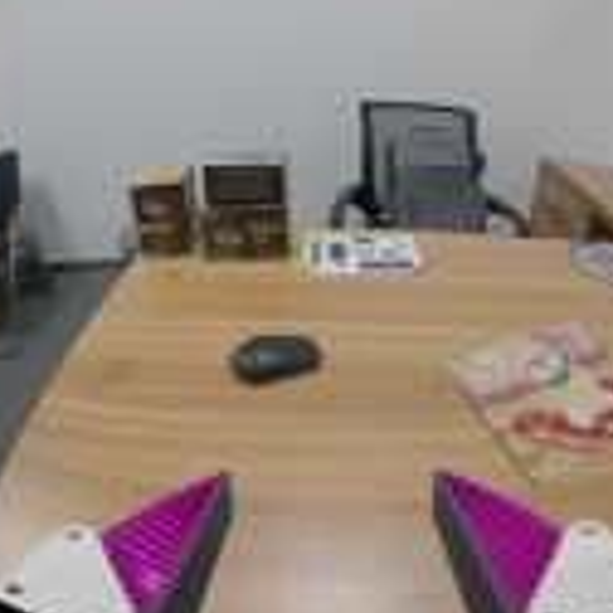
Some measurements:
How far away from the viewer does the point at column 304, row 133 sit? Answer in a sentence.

The depth of the point at column 304, row 133 is 1742 mm.

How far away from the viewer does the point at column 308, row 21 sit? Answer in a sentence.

The depth of the point at column 308, row 21 is 1457 mm.

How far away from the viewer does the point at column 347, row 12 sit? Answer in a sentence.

The depth of the point at column 347, row 12 is 1418 mm.

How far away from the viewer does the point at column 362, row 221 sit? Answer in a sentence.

The depth of the point at column 362, row 221 is 1994 mm.

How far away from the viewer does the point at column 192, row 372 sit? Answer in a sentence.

The depth of the point at column 192, row 372 is 511 mm.

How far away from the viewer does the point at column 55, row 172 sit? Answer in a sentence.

The depth of the point at column 55, row 172 is 1872 mm.

